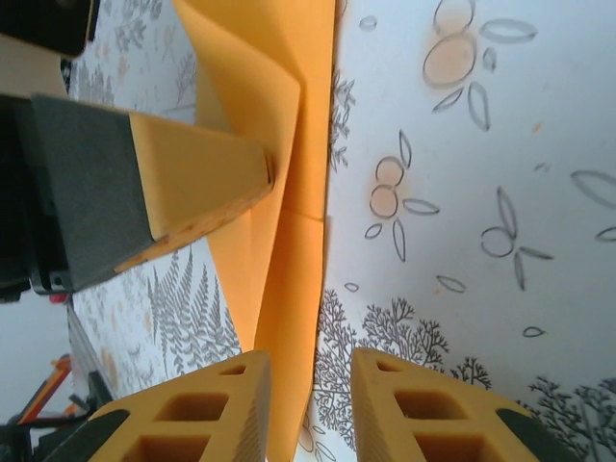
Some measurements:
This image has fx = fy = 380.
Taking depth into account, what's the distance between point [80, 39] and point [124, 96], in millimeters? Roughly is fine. 133
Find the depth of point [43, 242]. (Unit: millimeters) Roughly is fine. 122
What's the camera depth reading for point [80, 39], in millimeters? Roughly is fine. 149
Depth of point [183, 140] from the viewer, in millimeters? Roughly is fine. 108
